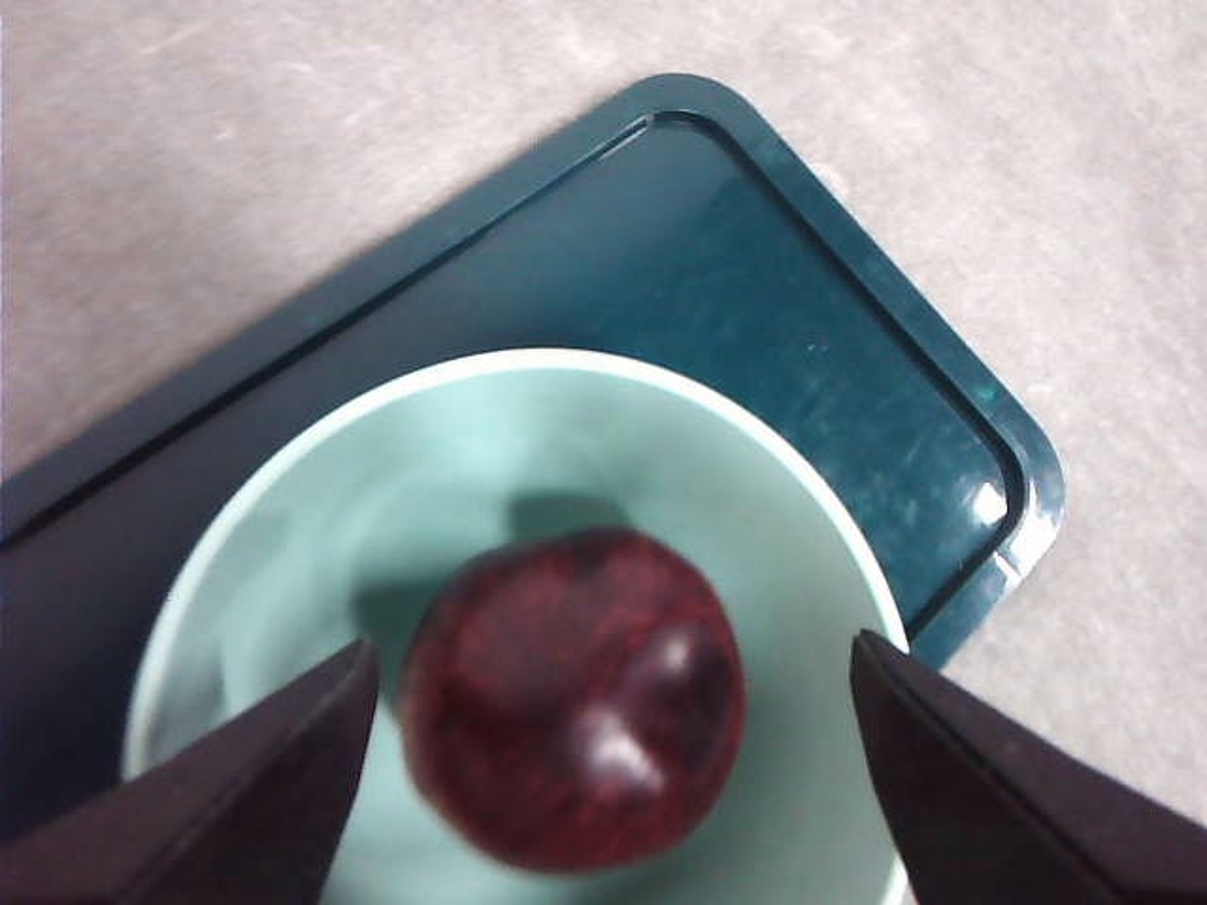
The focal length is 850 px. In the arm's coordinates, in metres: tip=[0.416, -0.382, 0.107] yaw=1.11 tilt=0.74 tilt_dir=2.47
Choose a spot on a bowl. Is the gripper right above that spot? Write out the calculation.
Bowl: pixel (476, 453)
Going straight down, the gripper lands at: (608, 671)
Error right in the picture ≈ -0.022 m
Error up in the picture ≈ 0.044 m
Picture right, in the arm's axes = (cos(yaw), sin(yaw)) = (cos(1.11), sin(1.11)) = (0.445, 0.896)
Picture up, in the arm's axes = (-sin(yaw), cos(yaw)) = (-0.896, 0.445)
Move = error right · picture right + error up · picture up = -0.022 · (0.445, 0.896) + 0.044 · (-0.896, 0.445) = (-0.049, 0.000) m
Goal = tip + move = (0.416, -0.382) + (-0.049, 0.000) = (0.367, -0.382) m
Distance to move = √((-0.049)² + 0.000²) = 0.049 m
Lined up (within 0.02 m)? 0.049 ≥ 0.02, so no
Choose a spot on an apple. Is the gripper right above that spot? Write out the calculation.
Apple: pixel (572, 698)
Going straight down, the gripper lands at: (608, 671)
Error right in the picture ≈ -0.005 m
Error up in the picture ≈ -0.005 m
Picture right, in the arm's axes = (cos(yaw), sin(yaw)) = (cos(1.11), sin(1.11)) = (0.445, 0.896)
Picture up, in the arm's axes = (-sin(yaw), cos(yaw)) = (-0.896, 0.445)
Move = error right · picture right + error up · picture up = -0.005 · (0.445, 0.896) + (-0.005) · (-0.896, 0.445) = (0.002, -0.007) m
Goal = tip + move = (0.416, -0.382) + (0.002, -0.007) = (0.418, -0.389) m
Distance to move = √(0.002² + (-0.007)²) = 0.007 m
Lined up (within 0.02 m)? 0.007 < 0.02, so yes
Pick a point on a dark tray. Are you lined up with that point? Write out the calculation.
Dark tray: pixel (664, 234)
Going straight down, the gripper lands at: (608, 671)
Error right in the picture ≈ 0.024 m
Error up in the picture ≈ 0.118 m
Picture right, in the arm's axes = (cos(yaw), sin(yaw)) = (cos(1.11), sin(1.11)) = (0.445, 0.896)
Picture up, in the arm's axes = (-sin(yaw), cos(yaw)) = (-0.896, 0.445)
Move = error right · picture right + error up · picture up = 0.024 · (0.445, 0.896) + 0.118 · (-0.896, 0.445) = (-0.095, 0.074) m
Goal = tip + move = (0.416, -0.382) + (-0.095, 0.074) = (0.321, -0.308) m
Distance to move = √((-0.095)² + 0.074²) = 0.120 m
Lined up (within 0.02 m)? 0.120 ≥ 0.02, so no
